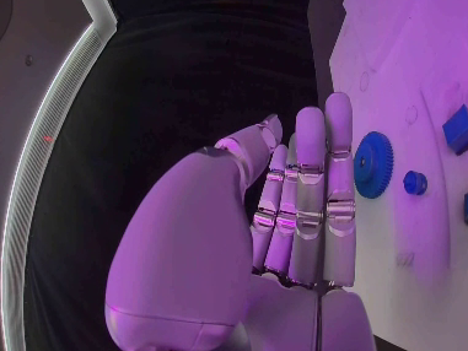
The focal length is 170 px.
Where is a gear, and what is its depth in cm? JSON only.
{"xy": [372, 163], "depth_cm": 12.6}
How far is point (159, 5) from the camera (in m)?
1.02
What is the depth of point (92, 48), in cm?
93.6
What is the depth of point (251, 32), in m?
0.86
